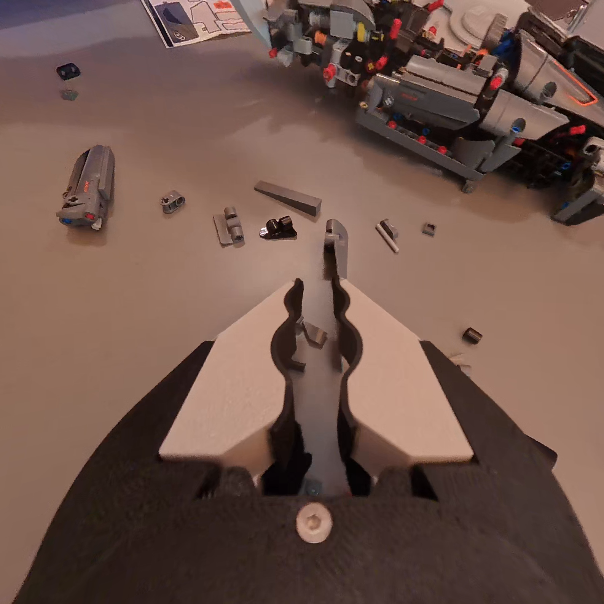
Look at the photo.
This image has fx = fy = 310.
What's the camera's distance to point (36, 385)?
0.161 meters
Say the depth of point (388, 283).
0.191 meters
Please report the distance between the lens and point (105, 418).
0.155 meters
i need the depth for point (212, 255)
0.197 meters
